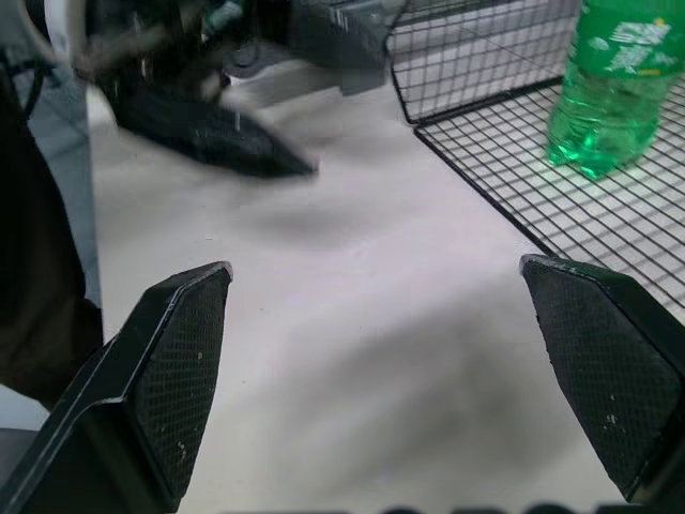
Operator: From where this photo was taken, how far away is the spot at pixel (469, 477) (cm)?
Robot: 15.3
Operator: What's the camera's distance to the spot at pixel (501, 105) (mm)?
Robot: 338
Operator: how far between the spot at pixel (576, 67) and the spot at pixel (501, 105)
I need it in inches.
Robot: 4.1
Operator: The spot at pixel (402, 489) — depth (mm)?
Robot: 152
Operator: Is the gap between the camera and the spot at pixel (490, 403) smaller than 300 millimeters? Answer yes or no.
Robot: yes
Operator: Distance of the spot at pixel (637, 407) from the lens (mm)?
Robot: 65
